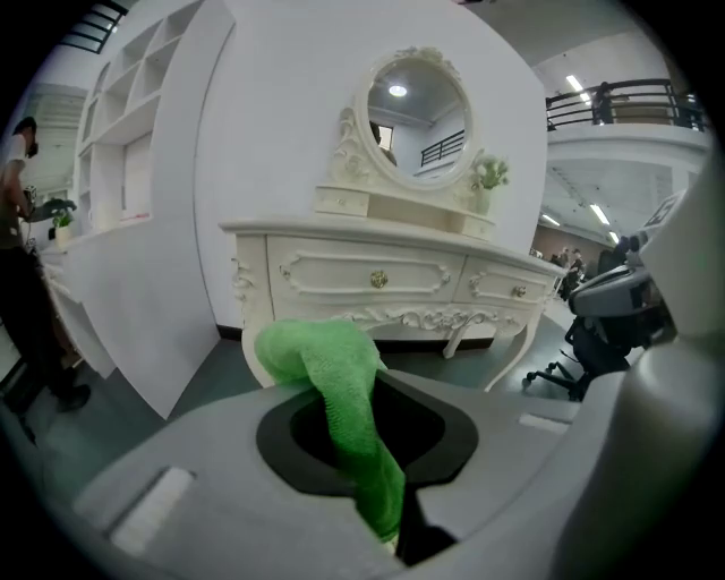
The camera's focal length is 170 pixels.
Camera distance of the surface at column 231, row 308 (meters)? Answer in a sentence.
The photo places the surface at column 231, row 308 at a depth of 0.827 metres.
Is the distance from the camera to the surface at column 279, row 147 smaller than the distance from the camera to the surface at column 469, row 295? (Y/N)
N.
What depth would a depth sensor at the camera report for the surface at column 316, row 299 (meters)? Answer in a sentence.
The camera's distance to the surface at column 316, row 299 comes out to 0.311 metres.
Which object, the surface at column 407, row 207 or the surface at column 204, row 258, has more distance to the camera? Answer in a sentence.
Ranking the surface at column 407, row 207 and the surface at column 204, row 258 by depth, the farther comes out as the surface at column 204, row 258.
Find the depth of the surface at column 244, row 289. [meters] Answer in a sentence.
In camera coordinates, the surface at column 244, row 289 has a depth of 0.308 metres.
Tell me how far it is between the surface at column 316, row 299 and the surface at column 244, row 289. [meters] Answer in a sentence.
The segment joining the surface at column 316, row 299 and the surface at column 244, row 289 has a length of 0.156 metres.
